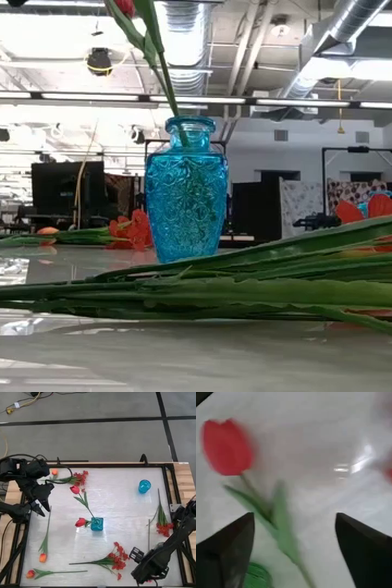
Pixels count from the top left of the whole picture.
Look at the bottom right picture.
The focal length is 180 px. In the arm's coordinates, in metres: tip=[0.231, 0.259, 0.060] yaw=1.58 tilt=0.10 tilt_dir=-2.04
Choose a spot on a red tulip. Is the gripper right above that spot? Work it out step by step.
Red tulip: pixel (227, 446)
Where the gripper would land: (296, 491)
Offset right in the picture: about -0.054 m
Offset up in the picture: about 0.042 m
Picture right, in the arm's axes = (cos(yaw), sin(yaw)) = (cos(1.58), sin(1.58)) = (-0.009, 1.000)
Picture up, in the arm's axes = (-sin(yaw), cos(yaw)) = (-1.000, -0.009)
Move = offset right * picture right + offset up * picture up = -0.054 * (-0.009, 1.000) + 0.042 * (-1.000, -0.009) = (-0.042, -0.054) m
New position = tip + move = (0.231, 0.259) + (-0.042, -0.054) = (0.189, 0.205) m
Length of the move = sqrt((-0.042)^2 + (-0.054)^2) = 0.068 m
Lined up (within 0.02 m)? 0.068 >= 0.02, so no
